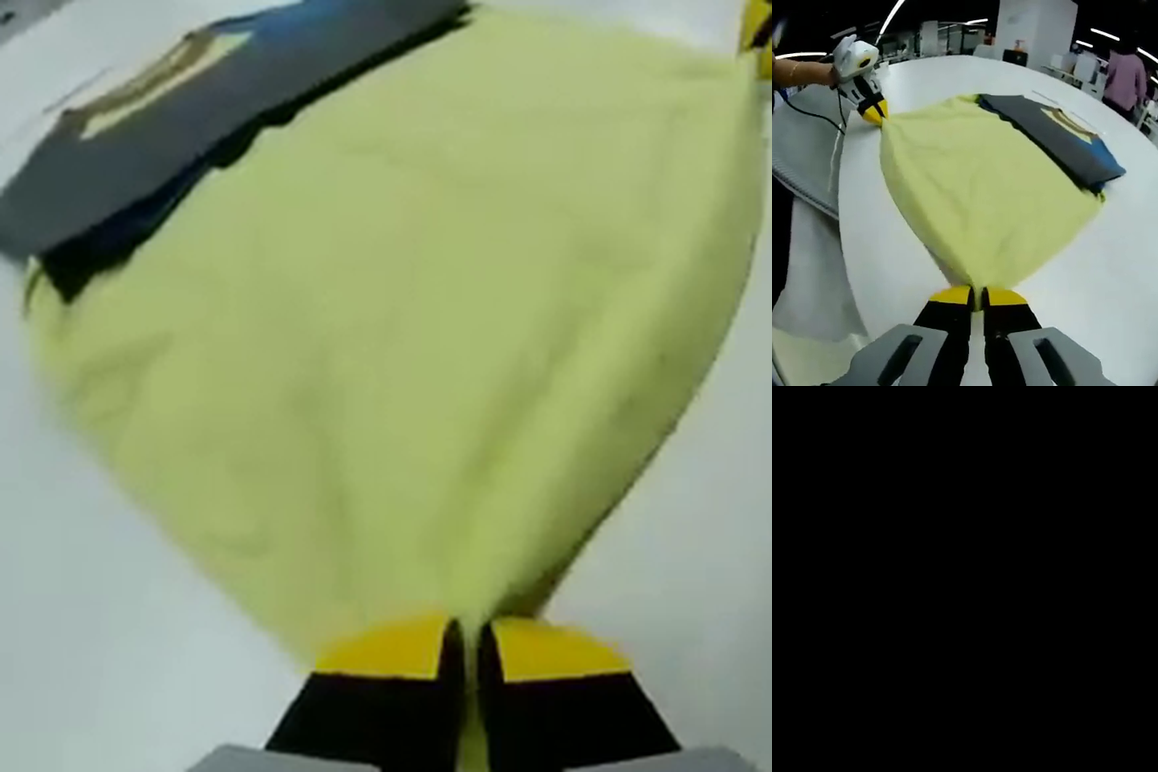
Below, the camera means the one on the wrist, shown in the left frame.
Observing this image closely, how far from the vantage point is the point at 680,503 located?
134 mm

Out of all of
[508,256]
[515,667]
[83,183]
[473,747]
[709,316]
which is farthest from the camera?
[83,183]

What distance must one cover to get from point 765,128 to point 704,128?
1.80 inches

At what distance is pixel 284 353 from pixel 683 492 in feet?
0.411

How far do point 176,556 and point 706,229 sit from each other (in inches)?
8.15

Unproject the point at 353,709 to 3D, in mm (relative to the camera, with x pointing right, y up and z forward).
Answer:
(-6, -50, 78)

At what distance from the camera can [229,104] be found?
10.76 inches

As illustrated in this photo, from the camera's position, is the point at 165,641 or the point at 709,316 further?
the point at 709,316

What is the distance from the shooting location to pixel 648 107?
0.233 metres

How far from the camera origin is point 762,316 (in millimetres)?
160

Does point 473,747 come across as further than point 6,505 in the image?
No

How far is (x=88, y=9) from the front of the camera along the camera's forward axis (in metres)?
0.614

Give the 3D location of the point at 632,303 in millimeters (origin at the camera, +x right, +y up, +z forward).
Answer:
(77, 26, 164)

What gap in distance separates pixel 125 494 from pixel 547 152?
209 millimetres

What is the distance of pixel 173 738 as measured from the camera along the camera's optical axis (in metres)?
0.120

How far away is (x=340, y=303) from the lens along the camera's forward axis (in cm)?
18.6

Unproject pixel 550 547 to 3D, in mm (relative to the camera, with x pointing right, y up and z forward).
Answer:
(39, -40, 130)

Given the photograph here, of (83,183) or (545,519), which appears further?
(83,183)

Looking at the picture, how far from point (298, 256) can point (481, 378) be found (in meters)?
0.085

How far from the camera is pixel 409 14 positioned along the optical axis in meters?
0.312

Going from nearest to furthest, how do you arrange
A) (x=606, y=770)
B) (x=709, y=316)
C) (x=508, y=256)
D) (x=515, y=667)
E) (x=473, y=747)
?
1. (x=606, y=770)
2. (x=515, y=667)
3. (x=473, y=747)
4. (x=709, y=316)
5. (x=508, y=256)

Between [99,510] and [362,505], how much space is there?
87mm

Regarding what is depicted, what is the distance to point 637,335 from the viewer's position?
0.512 ft
